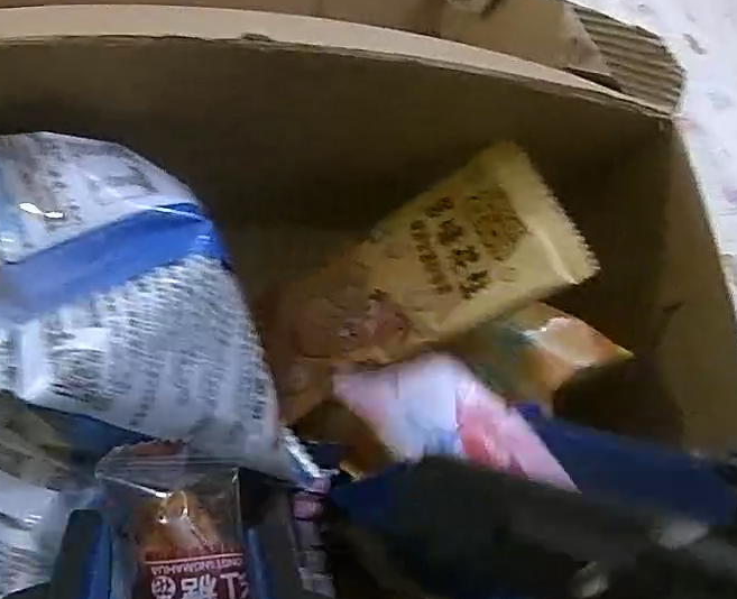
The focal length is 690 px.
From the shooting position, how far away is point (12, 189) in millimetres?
142

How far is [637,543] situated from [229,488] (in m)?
0.07

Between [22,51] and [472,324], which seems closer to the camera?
[22,51]

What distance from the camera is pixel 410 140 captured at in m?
0.22

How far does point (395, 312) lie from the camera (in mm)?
203

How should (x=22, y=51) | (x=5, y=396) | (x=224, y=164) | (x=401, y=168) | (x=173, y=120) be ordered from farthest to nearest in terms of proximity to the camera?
(x=401, y=168) > (x=224, y=164) > (x=173, y=120) > (x=22, y=51) > (x=5, y=396)

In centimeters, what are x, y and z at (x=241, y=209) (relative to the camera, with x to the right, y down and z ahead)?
(-4.2, -3.1, 23.2)

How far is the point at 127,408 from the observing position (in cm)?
12.5

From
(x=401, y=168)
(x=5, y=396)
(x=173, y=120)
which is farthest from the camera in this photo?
(x=401, y=168)

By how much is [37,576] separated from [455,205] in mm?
163

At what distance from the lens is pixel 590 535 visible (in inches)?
3.58

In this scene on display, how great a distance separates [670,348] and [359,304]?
11.7cm

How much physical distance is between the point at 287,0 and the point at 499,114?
0.17 metres

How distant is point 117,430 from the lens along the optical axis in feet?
0.41

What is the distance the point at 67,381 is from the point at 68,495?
23mm

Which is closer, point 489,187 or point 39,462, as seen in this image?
point 39,462

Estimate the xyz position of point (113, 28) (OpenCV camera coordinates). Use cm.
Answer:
(-5.7, -6.6, 14.8)

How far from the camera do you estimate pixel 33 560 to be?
108 mm

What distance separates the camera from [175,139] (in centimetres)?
18.6

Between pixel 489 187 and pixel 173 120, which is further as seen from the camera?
pixel 489 187

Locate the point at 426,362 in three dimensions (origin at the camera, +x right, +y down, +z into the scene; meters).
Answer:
(0.016, 0.016, 0.181)

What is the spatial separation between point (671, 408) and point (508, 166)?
103 mm

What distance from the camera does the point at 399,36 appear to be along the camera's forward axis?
0.650 ft
